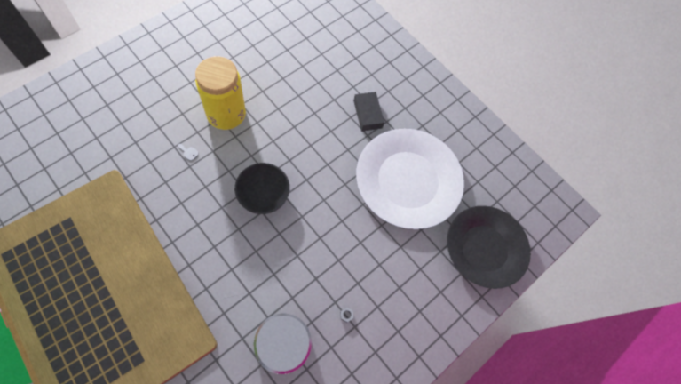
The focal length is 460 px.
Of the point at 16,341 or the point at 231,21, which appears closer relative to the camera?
the point at 16,341

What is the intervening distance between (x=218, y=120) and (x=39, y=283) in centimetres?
37.6

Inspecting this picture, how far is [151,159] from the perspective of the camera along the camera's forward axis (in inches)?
31.58

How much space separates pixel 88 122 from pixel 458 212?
677mm

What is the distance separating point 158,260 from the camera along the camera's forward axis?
72.9 cm

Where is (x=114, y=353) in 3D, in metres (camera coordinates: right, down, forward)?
(-0.330, 0.235, 0.672)

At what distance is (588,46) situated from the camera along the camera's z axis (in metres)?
1.935

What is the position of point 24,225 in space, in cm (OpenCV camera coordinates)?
(-50.4, 5.3, 72.7)

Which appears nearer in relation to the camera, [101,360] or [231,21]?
[101,360]

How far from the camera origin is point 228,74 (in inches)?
28.88

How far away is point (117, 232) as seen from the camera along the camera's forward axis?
738 mm

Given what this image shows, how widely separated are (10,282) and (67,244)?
0.308ft

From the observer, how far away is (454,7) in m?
1.945

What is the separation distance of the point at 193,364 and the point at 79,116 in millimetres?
482

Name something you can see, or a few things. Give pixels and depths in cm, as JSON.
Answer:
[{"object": "plate", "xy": [488, 247], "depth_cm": 80.0}, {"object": "can", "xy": [282, 343], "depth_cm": 68.0}, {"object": "laptop", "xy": [60, 309], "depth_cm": 68.6}]

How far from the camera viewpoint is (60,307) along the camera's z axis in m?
0.688

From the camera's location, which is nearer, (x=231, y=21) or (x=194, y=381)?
(x=194, y=381)

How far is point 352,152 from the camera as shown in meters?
0.846
